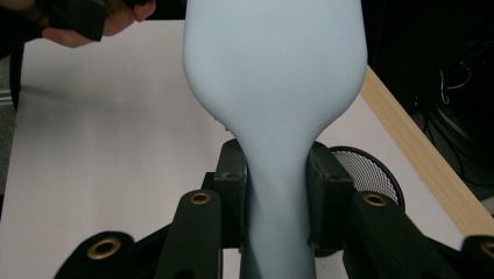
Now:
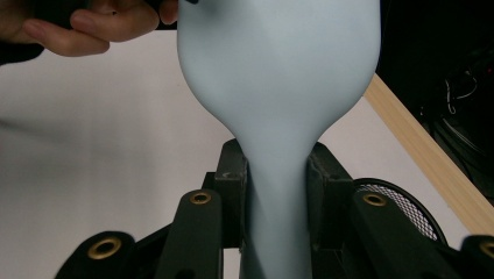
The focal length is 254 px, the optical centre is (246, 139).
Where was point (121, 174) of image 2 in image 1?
[135, 148]
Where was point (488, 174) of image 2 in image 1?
[479, 162]
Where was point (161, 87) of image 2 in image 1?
[167, 73]
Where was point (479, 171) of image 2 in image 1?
[470, 159]
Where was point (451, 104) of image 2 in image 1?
[445, 93]
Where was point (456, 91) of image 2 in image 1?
[449, 81]
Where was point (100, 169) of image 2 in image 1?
[117, 143]
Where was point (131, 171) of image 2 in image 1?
[143, 145]
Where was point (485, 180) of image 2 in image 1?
[475, 168]
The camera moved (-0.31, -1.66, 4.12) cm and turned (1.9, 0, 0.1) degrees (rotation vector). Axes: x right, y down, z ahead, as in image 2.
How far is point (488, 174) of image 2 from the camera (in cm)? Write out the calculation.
In image 1: (479, 162)
Lens distortion: small
Without the rotation = (479, 162) rotated by (-1.9, 0, -0.1) degrees = (480, 170)
Disparity in x = 480 − 488 = -8 px, too small to triangulate
Depth ≈ 129.1 cm
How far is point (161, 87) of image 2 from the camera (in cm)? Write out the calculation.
In image 1: (167, 73)
Lens distortion: small
Without the rotation = (167, 73) rotated by (-1.9, 0, -0.1) degrees = (168, 82)
Disparity in x = 168 − 161 = 7 px, too small to triangulate
Depth ≈ 35.5 cm
